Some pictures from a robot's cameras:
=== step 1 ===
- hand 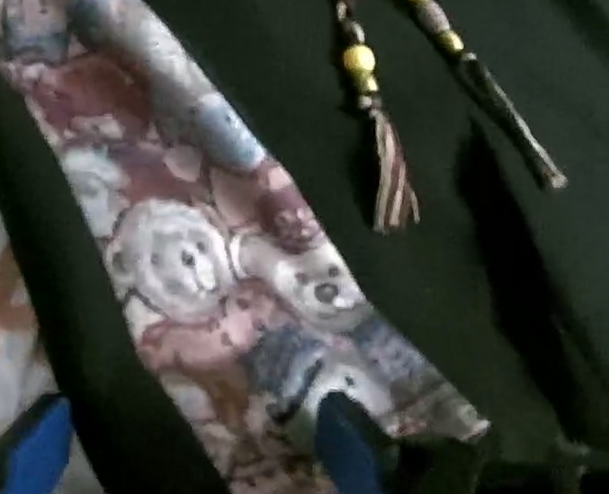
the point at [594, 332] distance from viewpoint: 9.5 in
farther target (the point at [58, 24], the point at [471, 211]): the point at [471, 211]
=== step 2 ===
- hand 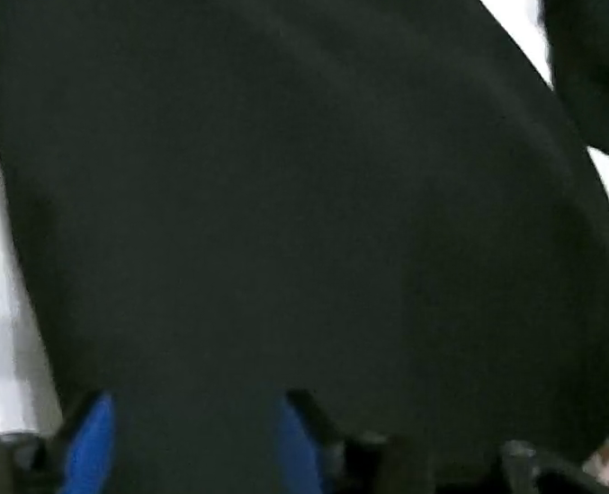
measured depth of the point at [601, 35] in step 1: 13.1 in
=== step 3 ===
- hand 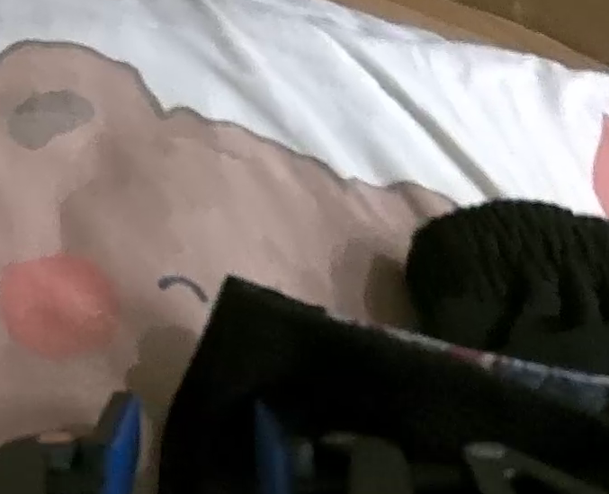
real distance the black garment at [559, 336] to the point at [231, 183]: 4.6 in
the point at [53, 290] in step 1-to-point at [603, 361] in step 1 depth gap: 3.2 in
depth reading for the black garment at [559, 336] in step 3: 7.3 in
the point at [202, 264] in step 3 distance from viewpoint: 8.0 in
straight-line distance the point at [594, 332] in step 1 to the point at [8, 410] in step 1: 8.2 in
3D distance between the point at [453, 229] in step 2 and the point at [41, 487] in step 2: 9.7 in
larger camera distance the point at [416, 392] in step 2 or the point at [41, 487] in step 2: the point at [416, 392] in step 2
